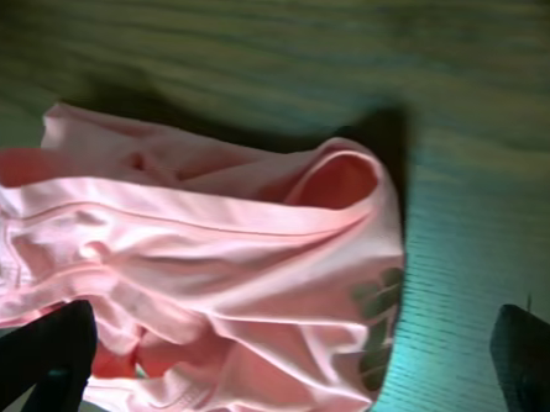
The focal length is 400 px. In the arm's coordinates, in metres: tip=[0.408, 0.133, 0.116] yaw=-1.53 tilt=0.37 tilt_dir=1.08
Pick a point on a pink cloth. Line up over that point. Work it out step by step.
Pink cloth: at (225, 244)
Going straight down, the gripper lands at: (357, 224)
Gap right in the picture ≈ -0.062 m
Gap up in the picture ≈ -0.015 m
Picture right, in the arm's axes = (cos(yaw), sin(yaw)) = (cos(-1.53), sin(-1.53)) = (0.041, -0.999)
Picture up, in the arm's axes = (-sin(yaw), cos(yaw)) = (0.999, 0.041)
Move = gap right · picture right + gap up · picture up = -0.062 · (0.041, -0.999) + (-0.015) · (0.999, 0.041) = (-0.018, 0.061) m
New position = tip + move = (0.408, 0.133) + (-0.018, 0.061) = (0.390, 0.194) m
Distance to move = √((-0.018)² + 0.061²) = 0.064 m
Already lined up (within 0.02 m)? 0.064 ≥ 0.02, so no
